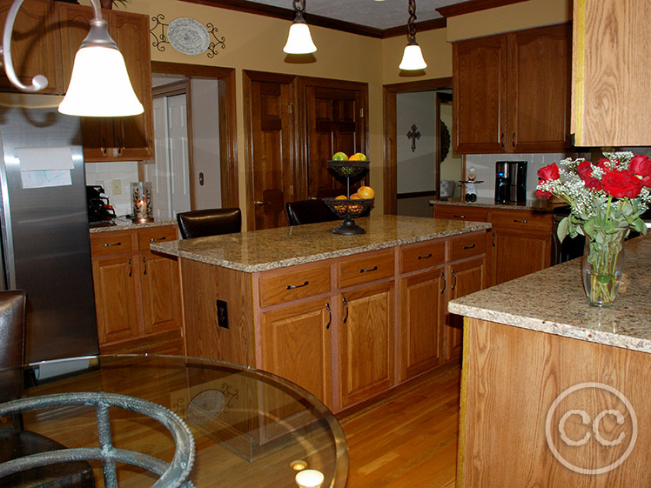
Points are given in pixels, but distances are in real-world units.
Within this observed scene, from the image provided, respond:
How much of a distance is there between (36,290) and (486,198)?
4003 millimetres

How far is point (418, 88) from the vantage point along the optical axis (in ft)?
19.4

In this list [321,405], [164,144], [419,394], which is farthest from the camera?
[164,144]

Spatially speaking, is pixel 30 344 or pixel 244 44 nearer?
pixel 30 344

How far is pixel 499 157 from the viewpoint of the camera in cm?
554

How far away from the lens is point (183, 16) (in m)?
4.56

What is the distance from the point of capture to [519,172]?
5.23m

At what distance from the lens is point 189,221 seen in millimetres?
3293

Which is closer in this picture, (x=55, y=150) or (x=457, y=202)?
(x=55, y=150)

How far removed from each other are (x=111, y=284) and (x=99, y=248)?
0.27m

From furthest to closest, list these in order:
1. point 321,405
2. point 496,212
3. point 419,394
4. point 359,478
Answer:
point 496,212
point 419,394
point 359,478
point 321,405

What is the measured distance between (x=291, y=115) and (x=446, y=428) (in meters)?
3.47

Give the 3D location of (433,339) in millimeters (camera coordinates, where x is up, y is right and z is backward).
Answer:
(-563, 637, -3377)

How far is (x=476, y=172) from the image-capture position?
573 cm

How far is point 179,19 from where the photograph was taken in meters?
4.54

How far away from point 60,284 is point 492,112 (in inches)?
149

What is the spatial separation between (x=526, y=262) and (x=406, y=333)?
2.07m

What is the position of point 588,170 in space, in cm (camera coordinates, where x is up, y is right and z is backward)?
(22, 77, -168)

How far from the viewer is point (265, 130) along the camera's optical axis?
5.24 meters

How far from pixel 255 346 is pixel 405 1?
142 inches

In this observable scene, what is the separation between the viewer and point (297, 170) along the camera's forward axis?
5.50 m

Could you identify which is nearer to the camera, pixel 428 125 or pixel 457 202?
pixel 457 202

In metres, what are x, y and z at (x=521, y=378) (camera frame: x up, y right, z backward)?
(-0.41, 0.60, -1.76)
